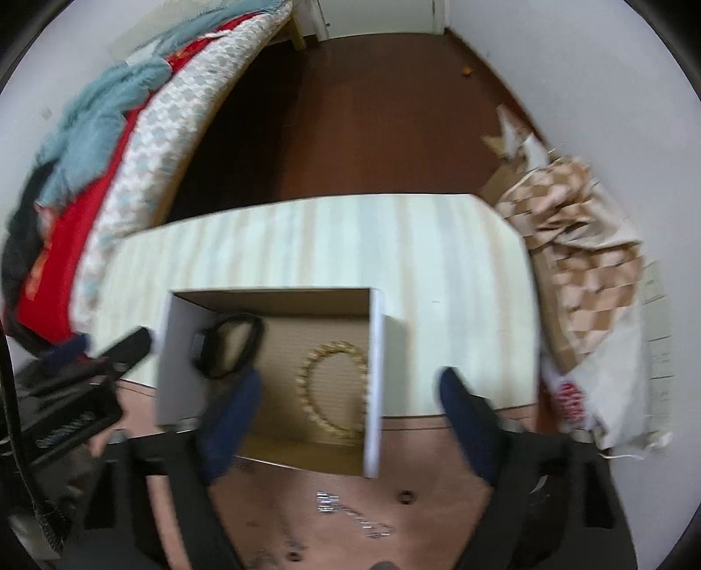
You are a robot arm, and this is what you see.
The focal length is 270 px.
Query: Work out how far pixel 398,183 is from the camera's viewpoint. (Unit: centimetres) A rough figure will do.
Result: 80 centimetres
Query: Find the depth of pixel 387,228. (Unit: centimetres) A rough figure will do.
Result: 25 centimetres
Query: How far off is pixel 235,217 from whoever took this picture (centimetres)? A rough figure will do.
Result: 29 centimetres
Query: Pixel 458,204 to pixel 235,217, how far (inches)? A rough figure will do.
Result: 10 inches
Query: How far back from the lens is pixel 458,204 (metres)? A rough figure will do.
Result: 0.25 metres
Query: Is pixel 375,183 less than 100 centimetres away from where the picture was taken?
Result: yes
